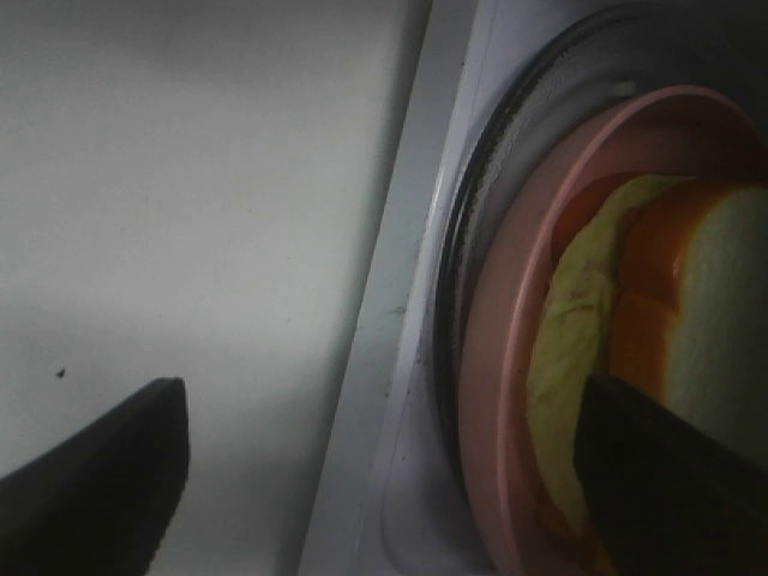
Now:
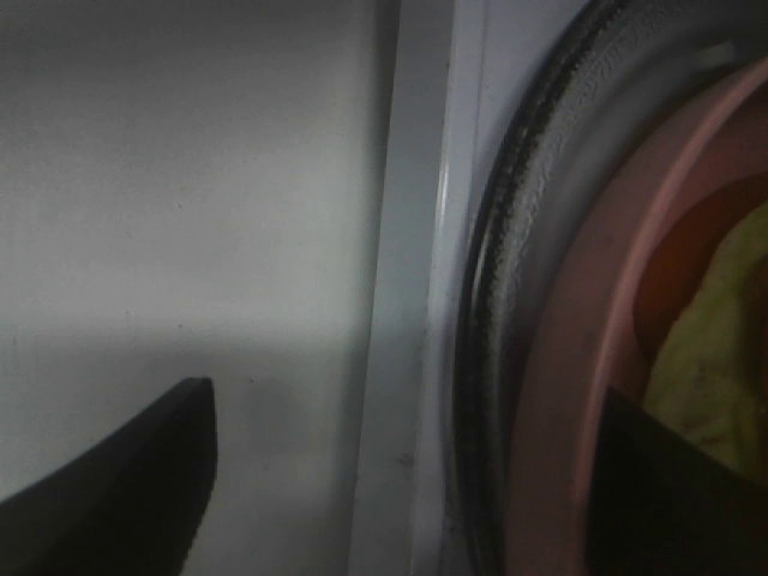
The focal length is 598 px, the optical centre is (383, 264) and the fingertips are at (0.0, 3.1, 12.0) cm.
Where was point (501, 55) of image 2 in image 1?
[498, 56]
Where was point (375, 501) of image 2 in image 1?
[370, 340]
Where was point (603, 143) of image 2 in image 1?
[549, 128]
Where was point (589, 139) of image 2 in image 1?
[541, 124]
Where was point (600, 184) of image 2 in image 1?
[544, 154]
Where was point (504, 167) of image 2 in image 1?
[492, 129]
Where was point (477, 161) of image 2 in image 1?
[473, 123]
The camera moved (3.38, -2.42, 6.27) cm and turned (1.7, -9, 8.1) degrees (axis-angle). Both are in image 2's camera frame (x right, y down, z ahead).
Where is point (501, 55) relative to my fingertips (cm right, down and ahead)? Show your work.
In image 1: (498, 56)
Lens distortion: small
Corrected for the turn = (498, 56) rotated by (-1.7, 9, -8.1) degrees = (566, 47)
Shift in x = 566 - 501 = 65 px
Pixels from centre = 566 - 383 = 183 px
Depth = (focal length * move right - pixels from centre * move ahead) / shift = (598 * 3.38 - 183 * 6.27) / 65 = (2021.24 - 1147.41) / 65 = 873.83 / 65 = 13.4 cm
Right of the camera = (x - centre x) * depth / focal length = (501 - 383) * 13.4 / 598 = 2.6 cm
Down from the camera = (y - centre y) * depth / focal length = (55 - 264) * 13.4 / 598 = -4.7 cm
Offset = (right, down, depth) - fingertips = (2.6, -4.7, 13.4) - (0.0, 3.1, 12.0) = (2.6, -7.8, 1.4) cm
Is that point where the fingertips would close? no
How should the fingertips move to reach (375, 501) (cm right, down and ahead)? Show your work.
In image 1: (370, 340)
Lens distortion: small
Corrected for the turn = (370, 340) rotated by (-1.7, 9, -8.1) degrees = (477, 353)
Shift in y = 353 - 501 = -148 px
Pixels from centre = 353 - 264 = 89 px
Depth = (focal length * move down - pixels from centre * move ahead) / shift = (598 * (-2.42) - 89 * 6.27) / (-148) = (-1447.16 - 558.03) / (-148) = -2005.19 / (-148) = 13.5 cm
Right of the camera = (x - centre x) * depth / focal length = (375 - 383) * 13.5 / 598 = -0.2 cm
Down from the camera = (y - centre y) * depth / focal length = (501 - 264) * 13.5 / 598 = 5.4 cm
Offset = (right, down, depth) - fingertips = (-0.2, 5.4, 13.5) - (0.0, 3.1, 12.0) = (-0.2, 2.3, 1.5) cm
Is that point where the fingertips would close? no
